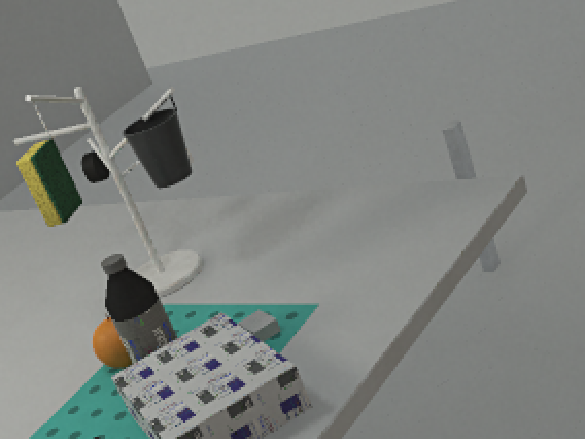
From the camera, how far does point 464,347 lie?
8.102 feet

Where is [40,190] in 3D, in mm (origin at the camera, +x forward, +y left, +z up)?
(1194, 336, 38)

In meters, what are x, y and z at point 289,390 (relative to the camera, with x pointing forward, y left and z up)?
(0.986, 0.004, -0.186)

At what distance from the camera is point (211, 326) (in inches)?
44.30

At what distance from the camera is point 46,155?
120.3 centimetres

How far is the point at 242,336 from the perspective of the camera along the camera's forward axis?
3.531ft

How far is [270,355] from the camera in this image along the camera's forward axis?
3.336ft

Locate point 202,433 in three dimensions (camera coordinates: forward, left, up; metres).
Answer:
(0.945, 0.094, -0.226)

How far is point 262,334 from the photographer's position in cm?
116.6

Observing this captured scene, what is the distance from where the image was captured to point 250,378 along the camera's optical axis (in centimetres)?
98.8

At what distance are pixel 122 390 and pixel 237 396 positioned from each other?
0.171m

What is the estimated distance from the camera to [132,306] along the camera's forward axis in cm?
110.7

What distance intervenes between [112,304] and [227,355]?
0.558 ft

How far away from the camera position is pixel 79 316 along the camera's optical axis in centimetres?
143.6
